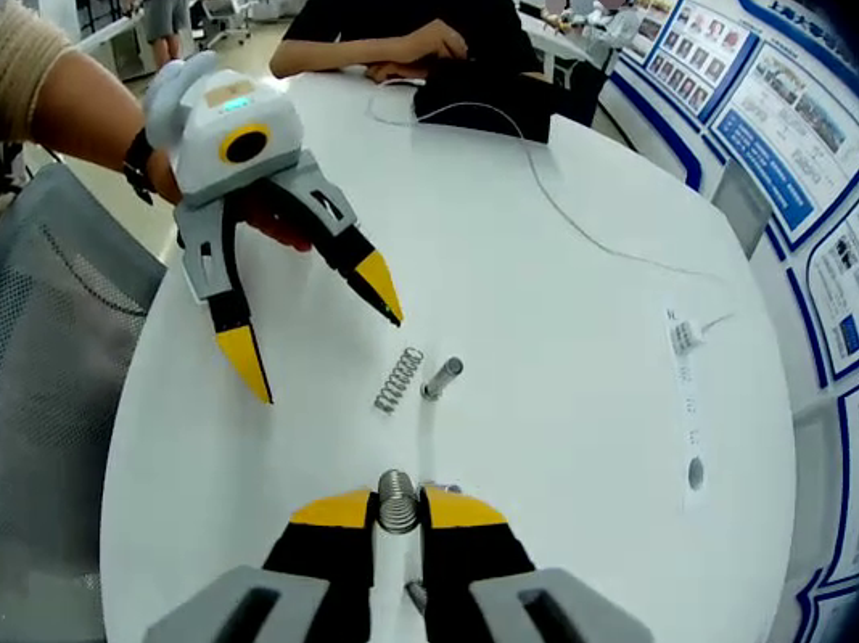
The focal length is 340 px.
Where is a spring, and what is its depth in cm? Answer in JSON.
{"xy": [394, 388], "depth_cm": 25.5}
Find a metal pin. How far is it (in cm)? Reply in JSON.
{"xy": [451, 368], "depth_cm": 20.8}
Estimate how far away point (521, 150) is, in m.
0.443
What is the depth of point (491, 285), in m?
0.314
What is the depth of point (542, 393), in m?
0.274
